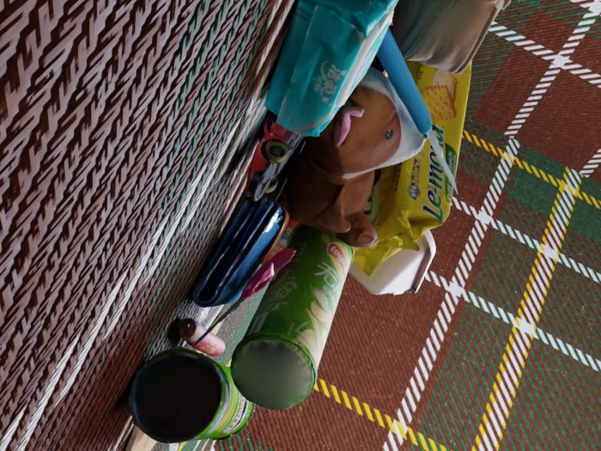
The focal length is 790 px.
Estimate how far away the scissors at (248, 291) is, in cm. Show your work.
Edge pixels: (290, 248), (193, 348)
Actual size parallel to the image plane ≈ 11.9 cm
Size in pixels = √((290 − 193)² + (348 − 248)²) = 139 px
Depth = focal length × actual size / size in pixels = 790 × 11.9 / 139 = 67.6 cm
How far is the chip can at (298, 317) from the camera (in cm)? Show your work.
Edge pixels: (327, 235), (259, 405)
Actual size parallel to the image plane ≈ 16.8 cm
Size in pixels = √((327 − 259)² + (405 − 235)²) = 183 px
Depth = focal length × actual size / size in pixels = 790 × 16.8 / 183 = 72.5 cm
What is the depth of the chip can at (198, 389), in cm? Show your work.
Edge pixels: (128, 404), (254, 405)
Actual size parallel to the image plane ≈ 11.0 cm
Size in pixels = √((254 − 128)² + (405 − 404)²) = 126 px
Depth = focal length × actual size / size in pixels = 790 × 11.0 / 126 = 69.0 cm
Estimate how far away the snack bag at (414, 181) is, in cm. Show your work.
Edge pixels: (428, 65), (369, 274)
Actual size parallel to the image plane ≈ 23.4 cm
Size in pixels = √((428 − 369)² + (274 − 65)²) = 217 px
Depth = focal length × actual size / size in pixels = 790 × 23.4 / 217 = 85.2 cm
